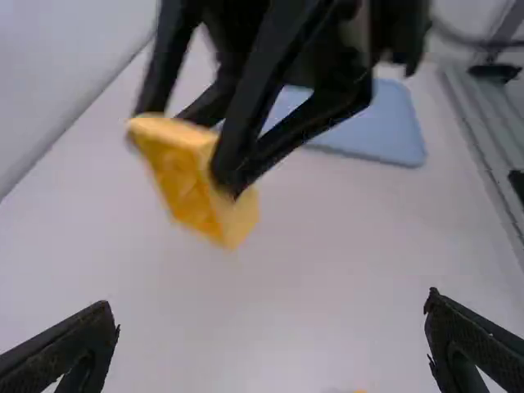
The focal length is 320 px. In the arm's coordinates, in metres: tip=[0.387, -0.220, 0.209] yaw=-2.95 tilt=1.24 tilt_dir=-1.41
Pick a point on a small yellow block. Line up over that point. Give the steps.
Small yellow block: pixel (177, 146)
Going straight down, the gripper lands: below the image
Error right in the image ≈ -0.032 m
Error up in the image ≈ 0.044 m
Image right, in the arm's axes = (cos(yaw), sin(yaw)) = (cos(-2.95), sin(-2.95)) = (-0.982, -0.190)
Image up, in the arm's axes = (-sin(yaw), cos(yaw)) = (0.190, -0.982)
Move = error right × image right + error up × image up = -0.032 × (-0.982, -0.190) + 0.044 × (0.190, -0.982) = (0.040, -0.037) m
New position = tip + move = (0.387, -0.220) + (0.040, -0.037) = (0.427, -0.257) m
Length of the move = √(0.040² + (-0.037)²) = 0.054 m
Lined up already (within 0.02 m)? 0.054 ≥ 0.02, so no
